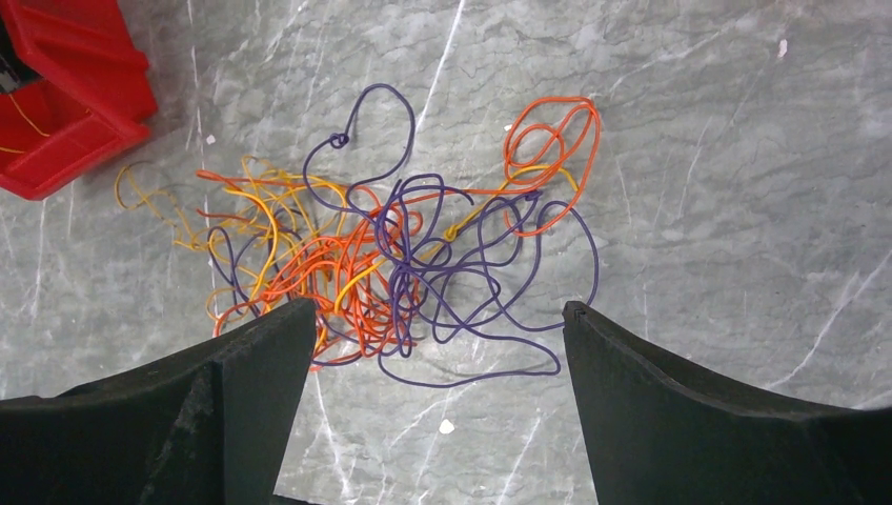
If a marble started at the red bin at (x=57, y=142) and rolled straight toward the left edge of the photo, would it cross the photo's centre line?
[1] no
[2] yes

1

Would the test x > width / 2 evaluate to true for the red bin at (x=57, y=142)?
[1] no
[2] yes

1

